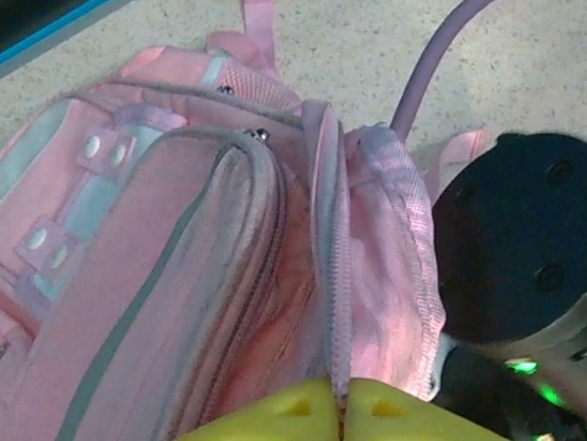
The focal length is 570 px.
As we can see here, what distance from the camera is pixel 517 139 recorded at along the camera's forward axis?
14.5 centimetres

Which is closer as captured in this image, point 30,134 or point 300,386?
point 300,386

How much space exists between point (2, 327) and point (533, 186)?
0.31m

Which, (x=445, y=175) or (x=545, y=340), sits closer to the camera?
(x=545, y=340)

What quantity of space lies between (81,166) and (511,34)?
0.37 m

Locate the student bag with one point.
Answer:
[158, 292]

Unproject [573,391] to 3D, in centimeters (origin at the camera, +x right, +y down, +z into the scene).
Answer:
(6.6, 4.1, 13.2)

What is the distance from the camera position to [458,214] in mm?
150

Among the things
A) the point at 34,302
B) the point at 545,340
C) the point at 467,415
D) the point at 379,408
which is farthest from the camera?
the point at 34,302

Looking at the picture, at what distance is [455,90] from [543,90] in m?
0.07

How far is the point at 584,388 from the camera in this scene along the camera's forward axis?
0.425 feet

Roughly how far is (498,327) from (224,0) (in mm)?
469

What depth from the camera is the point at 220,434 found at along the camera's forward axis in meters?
0.07

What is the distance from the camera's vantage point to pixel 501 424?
191 mm

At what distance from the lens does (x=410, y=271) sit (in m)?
0.12

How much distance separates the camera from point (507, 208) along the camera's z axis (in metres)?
0.14

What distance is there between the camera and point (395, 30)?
0.49m

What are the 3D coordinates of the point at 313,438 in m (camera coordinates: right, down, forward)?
(0.003, 0.027, 0.071)
